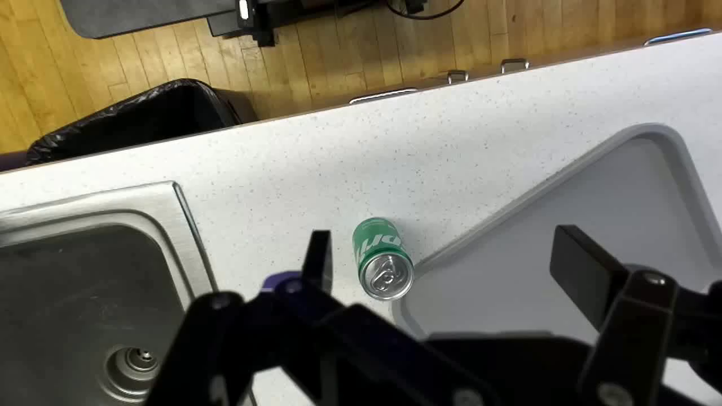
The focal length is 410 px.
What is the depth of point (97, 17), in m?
0.48
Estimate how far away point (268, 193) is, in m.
0.48
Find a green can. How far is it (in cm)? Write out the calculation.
Position in the image: (381, 253)
Edge pixels: (356, 264), (407, 253)
Apparent span = sqrt((407 - 356)^2 + (264 - 253)^2) = 52 px
Physical span: about 5.3 cm
Distance = focal length * physical span / apparent span = 410 * 5.3 / 52 = 41.8 cm
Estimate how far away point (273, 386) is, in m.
0.57
